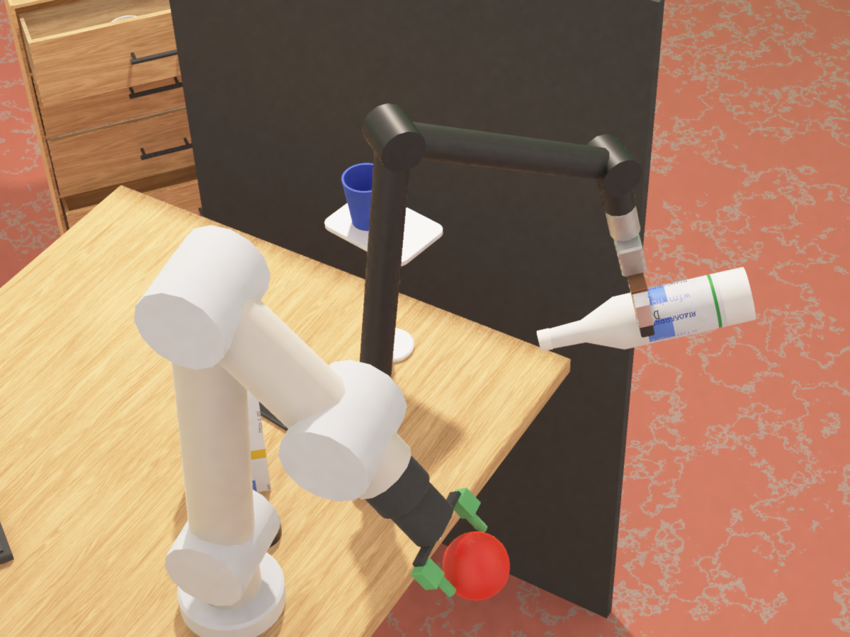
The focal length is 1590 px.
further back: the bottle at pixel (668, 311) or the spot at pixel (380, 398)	the bottle at pixel (668, 311)
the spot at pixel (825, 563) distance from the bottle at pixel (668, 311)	1.23 m
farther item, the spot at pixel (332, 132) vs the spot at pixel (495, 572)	the spot at pixel (332, 132)
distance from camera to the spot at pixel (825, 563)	3.22 m
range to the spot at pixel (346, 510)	2.20 m
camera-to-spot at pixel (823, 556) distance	3.23 m
